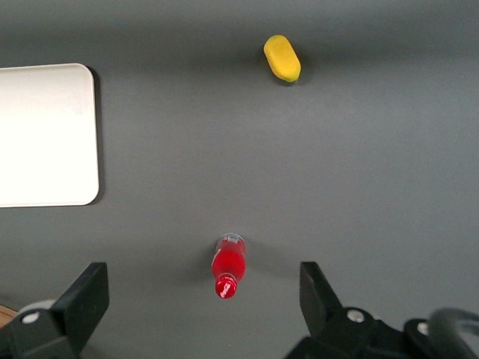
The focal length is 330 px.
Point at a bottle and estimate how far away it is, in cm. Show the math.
Position in the image: (229, 259)
Edge pixels: (212, 265), (245, 265)
Apparent size = 245 − 212 = 33 px
Actual size ≈ 4.9 cm
Distance from the camera = focal length × actual size / apparent size = 330 × 4.9 / 33 = 49.0 cm
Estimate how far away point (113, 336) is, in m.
0.621
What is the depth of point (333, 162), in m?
0.596
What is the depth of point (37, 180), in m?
0.625
